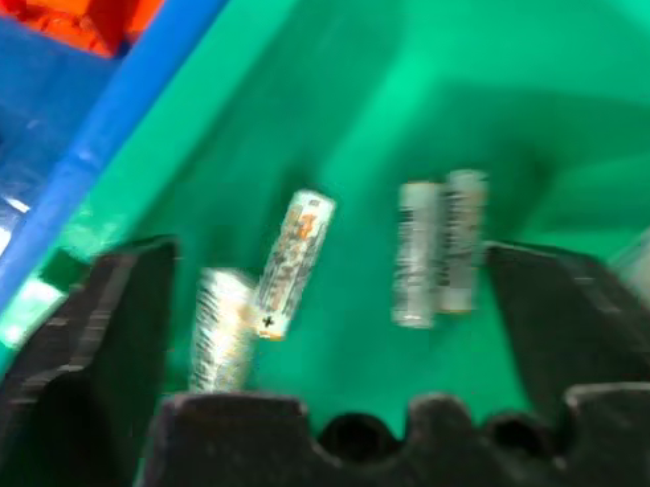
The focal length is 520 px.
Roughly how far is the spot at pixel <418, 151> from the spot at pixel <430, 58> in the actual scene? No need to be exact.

Around 31 millimeters.

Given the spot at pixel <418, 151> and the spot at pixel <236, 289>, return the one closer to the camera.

The spot at pixel <236, 289>.

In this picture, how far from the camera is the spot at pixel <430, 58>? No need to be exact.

Around 170 millimeters.

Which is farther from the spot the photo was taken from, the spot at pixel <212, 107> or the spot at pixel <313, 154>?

The spot at pixel <313, 154>.

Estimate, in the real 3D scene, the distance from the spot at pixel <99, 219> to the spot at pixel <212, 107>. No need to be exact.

Around 31 millimeters.

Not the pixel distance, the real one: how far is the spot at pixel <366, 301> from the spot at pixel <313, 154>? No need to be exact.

Around 54 millimeters.

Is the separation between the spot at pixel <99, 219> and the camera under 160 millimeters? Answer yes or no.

Yes.

